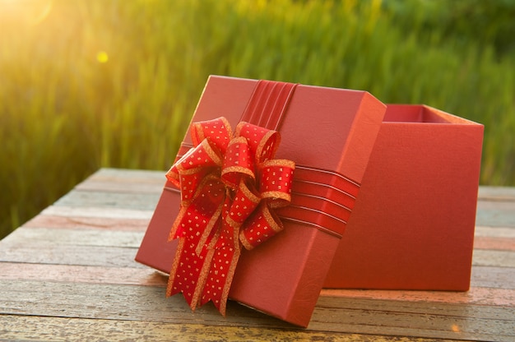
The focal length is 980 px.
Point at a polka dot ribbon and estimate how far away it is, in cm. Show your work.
Position in the image: (224, 205)
Edge pixels: (192, 308), (248, 124)
Span in pixels = sqrt((248 - 192)**2 + (308 - 124)**2) = 192 px
Real span ~ 16.1 cm
Distance = focal length * real span / span in pixels = 980 * 16.1 / 192 = 82.2 cm
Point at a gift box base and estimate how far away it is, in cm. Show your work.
Position in the image: (415, 205)
Edge pixels: (387, 288), (446, 113)
Span in pixels = sqrt((446 - 387)**2 + (288 - 113)**2) = 185 px
Real span ~ 16.6 cm
Distance = focal length * real span / span in pixels = 980 * 16.6 / 185 = 87.9 cm
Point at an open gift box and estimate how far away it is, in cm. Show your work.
Position in the image: (316, 187)
Edge pixels: (249, 306), (316, 86)
Span in pixels = sqrt((316 - 249)**2 + (306 - 86)**2) = 230 px
Real span ~ 18.9 cm
Distance = focal length * real span / span in pixels = 980 * 18.9 / 230 = 80.5 cm
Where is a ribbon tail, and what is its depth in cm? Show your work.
Position in the image: (188, 273)
Edge pixels: (191, 243), (192, 309)
Span in pixels = sqrt((192 - 191)**2 + (309 - 243)**2) = 66 px
Real span ~ 5.6 cm
Distance = focal length * real span / span in pixels = 980 * 5.6 / 66 = 83.2 cm
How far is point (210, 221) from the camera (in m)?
0.83
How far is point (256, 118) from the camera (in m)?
0.85
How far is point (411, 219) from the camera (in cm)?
87.8
